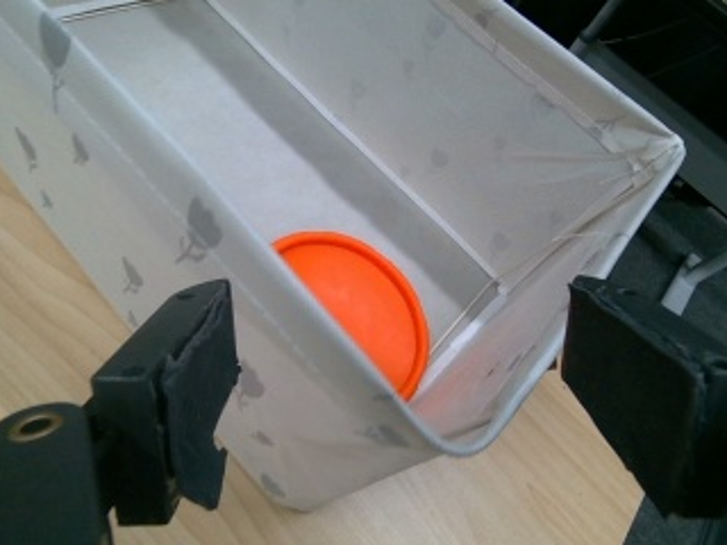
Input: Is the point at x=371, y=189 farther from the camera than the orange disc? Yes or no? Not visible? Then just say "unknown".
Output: Yes
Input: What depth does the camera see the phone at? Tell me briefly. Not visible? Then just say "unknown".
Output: unknown
